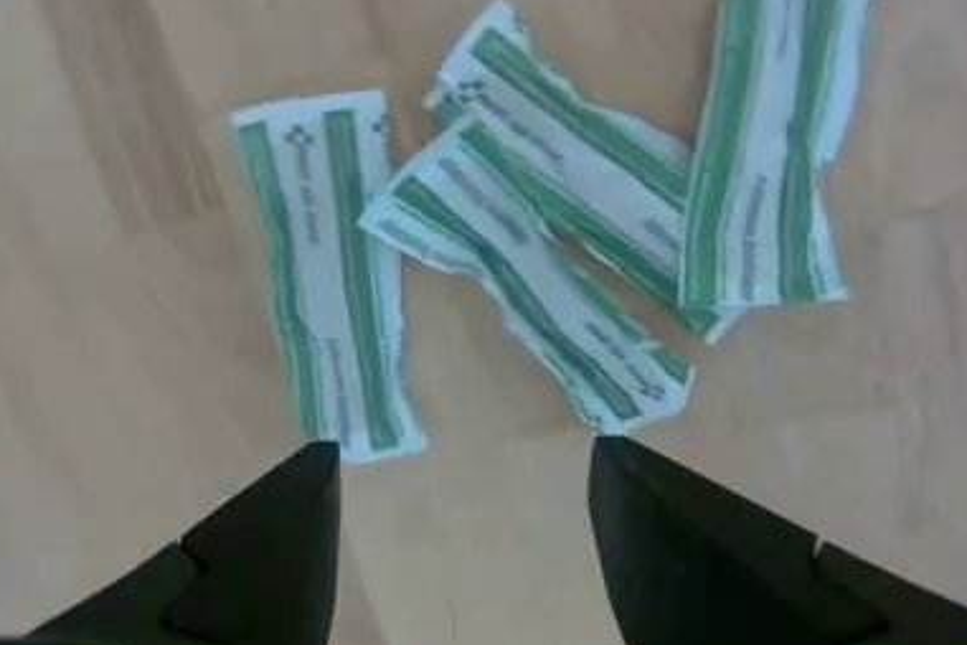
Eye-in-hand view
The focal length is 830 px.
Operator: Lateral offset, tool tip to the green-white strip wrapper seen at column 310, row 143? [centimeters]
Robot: left 2.7
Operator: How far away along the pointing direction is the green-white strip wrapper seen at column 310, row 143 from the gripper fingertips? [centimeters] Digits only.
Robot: 9.3
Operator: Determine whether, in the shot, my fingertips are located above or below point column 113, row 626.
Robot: above
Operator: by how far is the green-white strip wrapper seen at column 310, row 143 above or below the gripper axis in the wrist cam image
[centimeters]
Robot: up 3.0
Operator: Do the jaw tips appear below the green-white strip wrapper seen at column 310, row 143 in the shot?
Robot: yes
